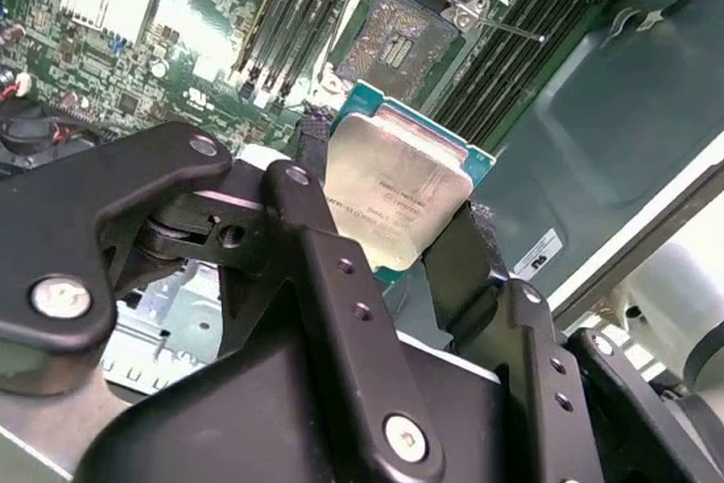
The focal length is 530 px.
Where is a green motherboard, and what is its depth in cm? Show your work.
Position in the image: (271, 9)
Edges: (0, 29), (587, 29)
Apparent size = 587 - 0 = 587 px
Physical size ~ 34.5 cm
Depth = focal length * physical size / apparent size = 530 * 34.5 / 587 = 31.1 cm
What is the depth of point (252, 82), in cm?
32.1
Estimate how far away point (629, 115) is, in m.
0.245
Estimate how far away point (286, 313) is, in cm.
8.7
